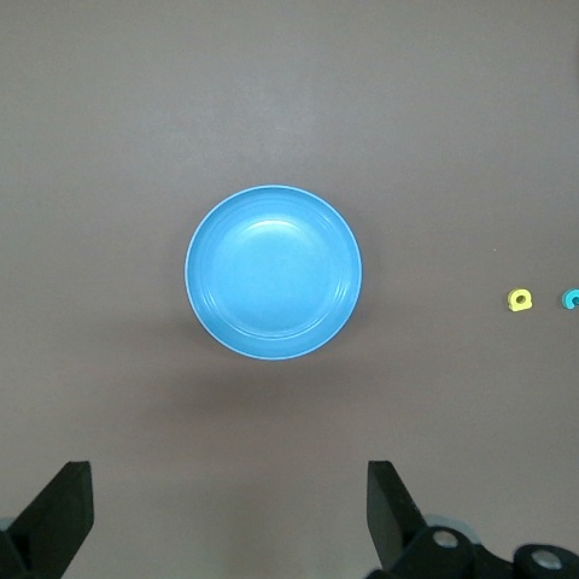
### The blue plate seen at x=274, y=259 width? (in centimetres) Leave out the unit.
19.5

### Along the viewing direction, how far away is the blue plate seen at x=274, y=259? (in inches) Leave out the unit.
21.2

